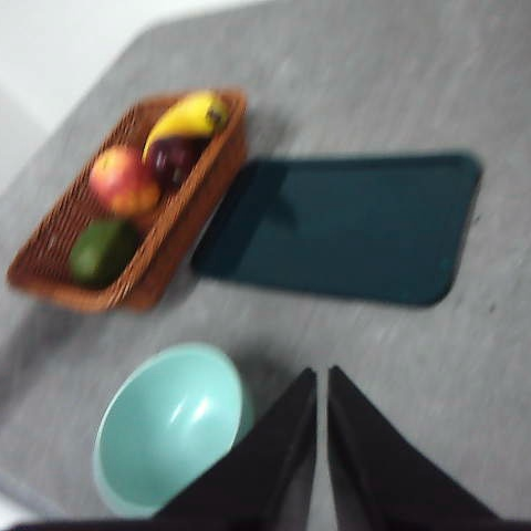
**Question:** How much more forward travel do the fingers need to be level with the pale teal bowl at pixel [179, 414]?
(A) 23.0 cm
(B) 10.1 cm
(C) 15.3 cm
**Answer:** A

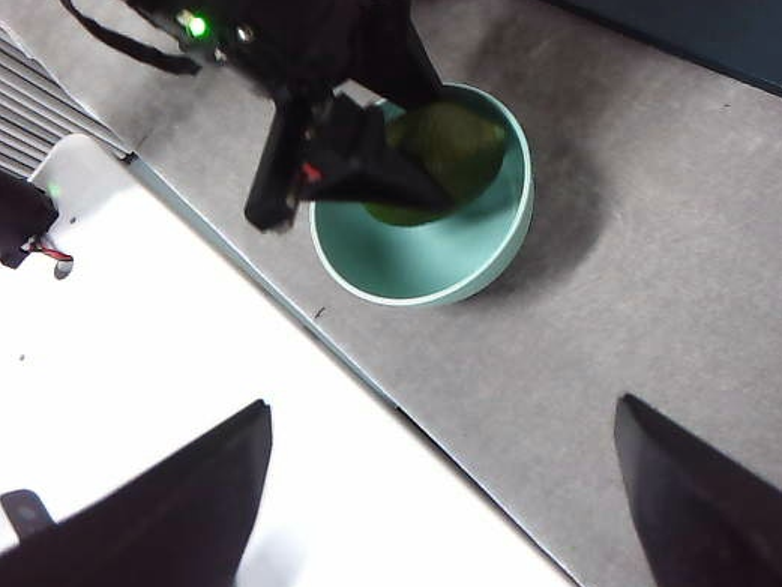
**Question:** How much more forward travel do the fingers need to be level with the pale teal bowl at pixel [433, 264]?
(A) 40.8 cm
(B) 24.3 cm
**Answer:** B

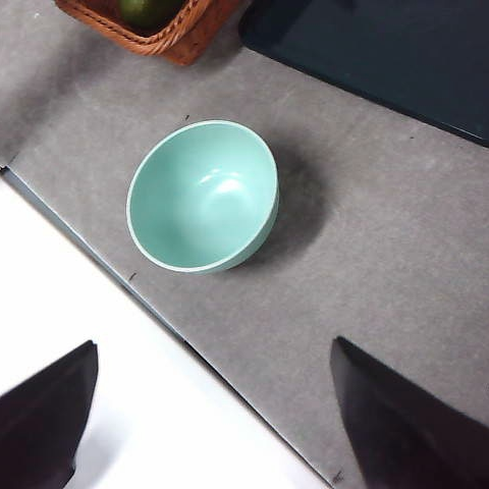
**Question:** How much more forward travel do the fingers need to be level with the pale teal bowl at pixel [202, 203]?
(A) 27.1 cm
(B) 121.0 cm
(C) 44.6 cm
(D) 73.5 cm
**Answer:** A

